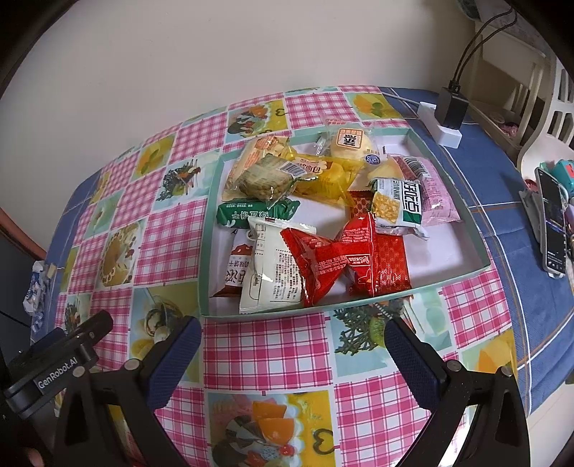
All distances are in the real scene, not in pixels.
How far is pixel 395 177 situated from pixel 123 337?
0.388 meters

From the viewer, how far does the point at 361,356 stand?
17.2cm

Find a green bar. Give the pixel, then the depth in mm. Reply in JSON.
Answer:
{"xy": [251, 212], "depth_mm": 212}

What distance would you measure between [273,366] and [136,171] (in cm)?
49.3

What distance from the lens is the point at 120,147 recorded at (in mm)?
444

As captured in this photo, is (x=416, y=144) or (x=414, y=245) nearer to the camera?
(x=414, y=245)

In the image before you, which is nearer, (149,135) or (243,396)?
(243,396)

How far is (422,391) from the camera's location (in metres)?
0.062

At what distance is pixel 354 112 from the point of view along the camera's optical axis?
1.132ft

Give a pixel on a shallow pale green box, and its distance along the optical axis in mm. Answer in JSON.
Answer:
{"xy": [206, 229], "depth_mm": 234}

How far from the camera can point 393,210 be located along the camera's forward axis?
187 mm

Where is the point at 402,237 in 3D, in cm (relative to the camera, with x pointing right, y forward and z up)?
(11.3, 20.2, 1.5)

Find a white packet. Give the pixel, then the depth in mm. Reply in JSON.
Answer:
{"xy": [272, 269], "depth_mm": 179}

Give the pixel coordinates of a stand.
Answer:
[534,216]

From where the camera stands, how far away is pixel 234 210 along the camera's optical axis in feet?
0.706

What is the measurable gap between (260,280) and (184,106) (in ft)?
1.620

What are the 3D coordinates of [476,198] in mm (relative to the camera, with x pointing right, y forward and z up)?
(262, 222, 76)

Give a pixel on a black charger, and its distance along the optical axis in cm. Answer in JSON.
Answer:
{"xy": [448, 111], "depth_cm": 22.9}

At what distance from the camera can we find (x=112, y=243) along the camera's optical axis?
302 millimetres

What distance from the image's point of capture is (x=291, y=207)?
0.236m

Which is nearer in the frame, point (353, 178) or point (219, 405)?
point (219, 405)
